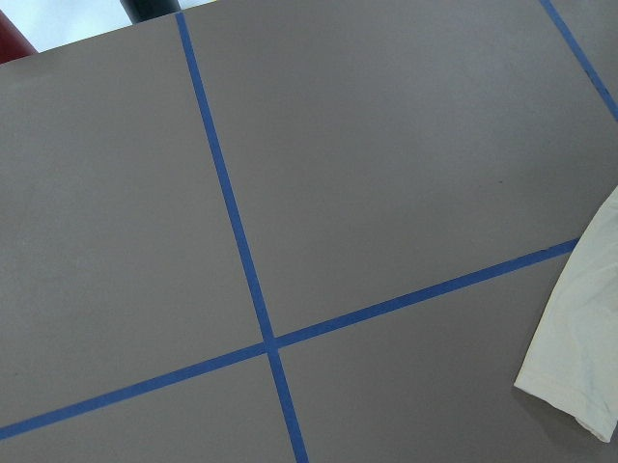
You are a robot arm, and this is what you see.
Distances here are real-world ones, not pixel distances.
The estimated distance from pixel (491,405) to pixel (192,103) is 41.6 centimetres.
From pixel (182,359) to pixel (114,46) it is 36.7 centimetres.
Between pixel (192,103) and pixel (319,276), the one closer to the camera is pixel (319,276).
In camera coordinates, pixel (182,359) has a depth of 40.4 centimetres.
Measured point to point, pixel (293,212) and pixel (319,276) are 6.9 centimetres apart.
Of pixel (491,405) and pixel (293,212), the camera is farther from pixel (293,212).
